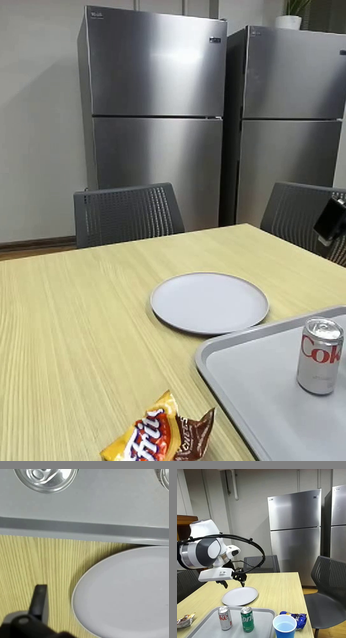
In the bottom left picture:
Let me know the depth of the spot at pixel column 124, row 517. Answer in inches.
About 14.6 inches.

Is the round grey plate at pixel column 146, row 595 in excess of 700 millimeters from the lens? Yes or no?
no

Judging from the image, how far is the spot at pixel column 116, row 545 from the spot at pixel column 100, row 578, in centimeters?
It comes to 7.0 centimeters.

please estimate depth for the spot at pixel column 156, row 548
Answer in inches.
Around 15.6 inches.

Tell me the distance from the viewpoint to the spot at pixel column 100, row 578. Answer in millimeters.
The depth is 444 millimeters.

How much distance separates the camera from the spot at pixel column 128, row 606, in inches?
The depth is 19.4 inches.

